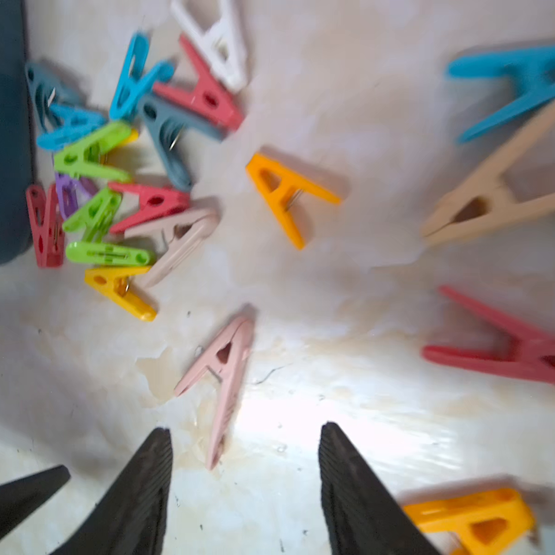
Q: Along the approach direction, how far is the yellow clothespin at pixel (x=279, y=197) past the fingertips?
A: 8.7 centimeters from the fingertips.
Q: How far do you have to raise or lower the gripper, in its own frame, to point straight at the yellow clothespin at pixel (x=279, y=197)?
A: Move the gripper 5.0 centimeters up.
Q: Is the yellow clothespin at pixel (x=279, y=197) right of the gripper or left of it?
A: Right, as far as I can tell.
